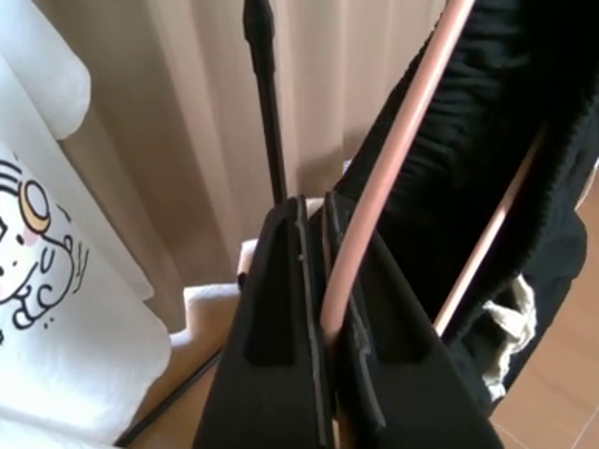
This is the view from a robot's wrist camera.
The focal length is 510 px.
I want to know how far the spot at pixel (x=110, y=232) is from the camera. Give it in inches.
28.8
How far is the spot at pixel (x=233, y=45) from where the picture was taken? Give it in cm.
86.3
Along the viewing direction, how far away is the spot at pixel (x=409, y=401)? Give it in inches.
3.0
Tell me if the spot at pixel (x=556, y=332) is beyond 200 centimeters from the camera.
No.
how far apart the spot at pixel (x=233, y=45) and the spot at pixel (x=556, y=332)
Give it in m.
0.964
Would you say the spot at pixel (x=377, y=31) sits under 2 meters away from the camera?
Yes.
